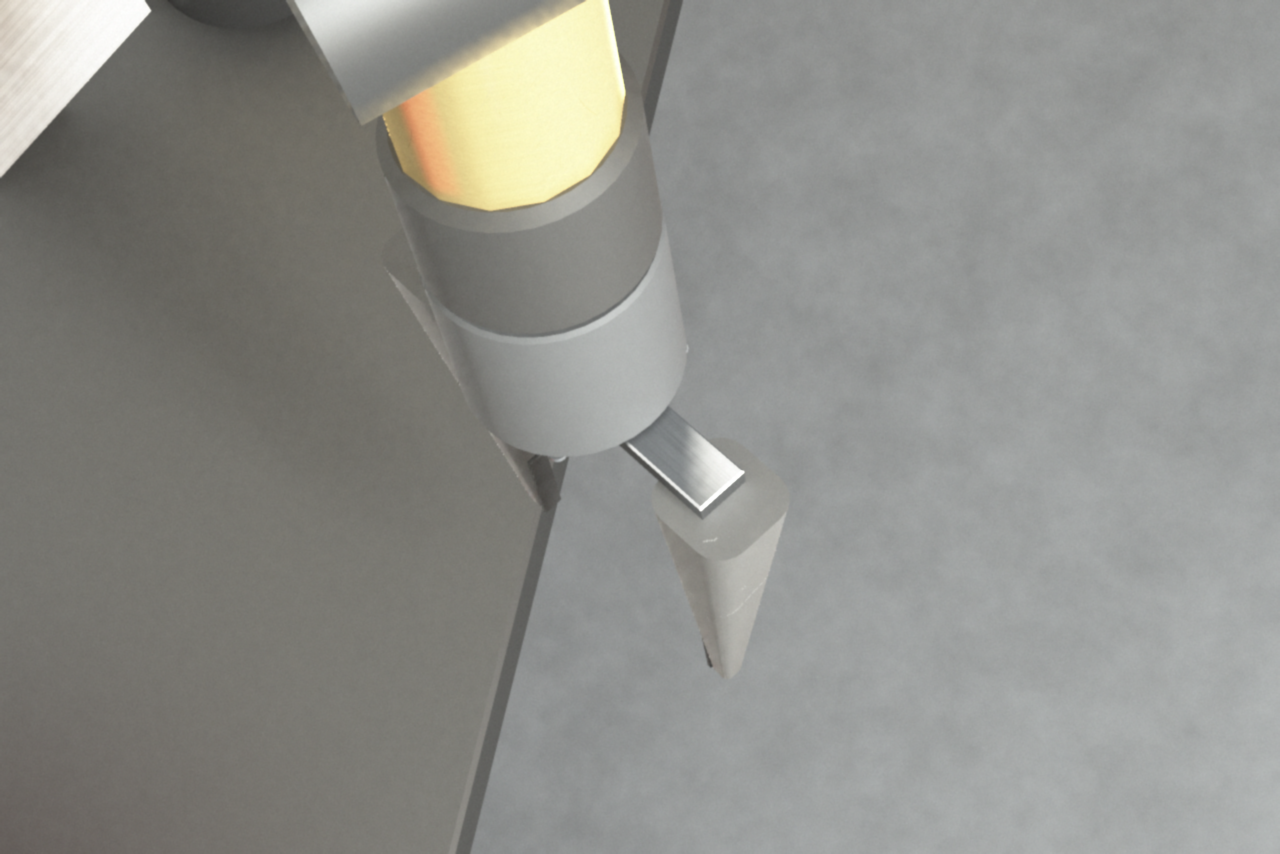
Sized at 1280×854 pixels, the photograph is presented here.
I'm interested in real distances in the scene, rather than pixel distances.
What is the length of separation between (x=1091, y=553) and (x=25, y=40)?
0.837m

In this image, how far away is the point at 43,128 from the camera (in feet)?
2.753

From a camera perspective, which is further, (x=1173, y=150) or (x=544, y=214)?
(x=1173, y=150)

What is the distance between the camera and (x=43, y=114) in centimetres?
83.3

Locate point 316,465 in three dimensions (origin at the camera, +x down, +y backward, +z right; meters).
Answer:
(0.015, -0.784, -0.123)

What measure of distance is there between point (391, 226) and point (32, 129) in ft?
0.509

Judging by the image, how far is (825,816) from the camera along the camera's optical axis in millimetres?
1354

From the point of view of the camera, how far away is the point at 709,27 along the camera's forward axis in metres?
1.538

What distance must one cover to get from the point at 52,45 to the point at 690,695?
71.5 centimetres

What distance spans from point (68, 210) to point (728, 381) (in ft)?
2.269

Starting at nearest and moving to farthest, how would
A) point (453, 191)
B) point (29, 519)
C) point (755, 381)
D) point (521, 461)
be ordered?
point (453, 191) < point (521, 461) < point (29, 519) < point (755, 381)

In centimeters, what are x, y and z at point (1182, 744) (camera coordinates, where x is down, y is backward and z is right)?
(20.7, -134.5, 35.4)

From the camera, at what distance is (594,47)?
40.0 cm

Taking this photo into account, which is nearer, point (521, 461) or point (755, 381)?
point (521, 461)

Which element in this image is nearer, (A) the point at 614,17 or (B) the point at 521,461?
(B) the point at 521,461

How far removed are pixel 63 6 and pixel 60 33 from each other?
0.013 metres

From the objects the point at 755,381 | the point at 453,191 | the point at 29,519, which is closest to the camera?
the point at 453,191

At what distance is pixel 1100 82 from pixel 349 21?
48.10 inches

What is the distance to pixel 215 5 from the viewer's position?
0.823m

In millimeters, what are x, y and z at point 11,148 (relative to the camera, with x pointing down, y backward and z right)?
(-112, -829, -253)

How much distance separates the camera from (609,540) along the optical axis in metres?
1.426

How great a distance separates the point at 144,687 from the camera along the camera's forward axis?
2.507ft

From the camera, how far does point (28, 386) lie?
806 mm
